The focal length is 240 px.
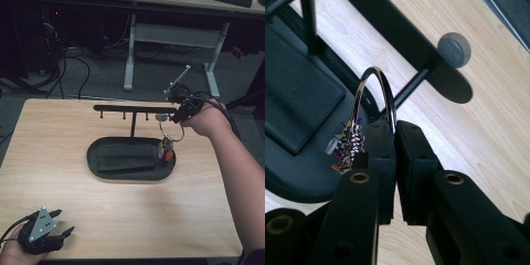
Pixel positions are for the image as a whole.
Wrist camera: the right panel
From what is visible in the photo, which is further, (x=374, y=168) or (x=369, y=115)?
(x=369, y=115)

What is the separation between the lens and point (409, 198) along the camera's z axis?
0.083 m

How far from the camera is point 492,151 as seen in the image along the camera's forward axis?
34.5 cm

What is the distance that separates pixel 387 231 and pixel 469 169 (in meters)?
0.135

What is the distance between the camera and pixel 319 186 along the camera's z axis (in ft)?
0.900

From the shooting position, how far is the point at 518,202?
0.354m

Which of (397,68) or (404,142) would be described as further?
(397,68)

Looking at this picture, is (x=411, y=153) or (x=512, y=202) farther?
(x=512, y=202)

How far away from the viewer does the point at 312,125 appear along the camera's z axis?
10.05 inches

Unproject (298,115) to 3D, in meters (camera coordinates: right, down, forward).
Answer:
(-0.108, -0.019, 0.252)

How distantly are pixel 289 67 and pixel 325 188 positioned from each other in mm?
143

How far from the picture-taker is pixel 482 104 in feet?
1.129

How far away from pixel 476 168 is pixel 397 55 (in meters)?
0.184

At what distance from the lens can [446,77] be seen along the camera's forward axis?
12.1cm

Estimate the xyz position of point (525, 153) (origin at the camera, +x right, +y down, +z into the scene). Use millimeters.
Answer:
(180, 31, 360)

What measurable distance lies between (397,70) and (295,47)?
0.126 m

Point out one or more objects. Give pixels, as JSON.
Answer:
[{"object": "thin metal hoop", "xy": [374, 77]}]

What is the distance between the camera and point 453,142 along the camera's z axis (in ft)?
1.079
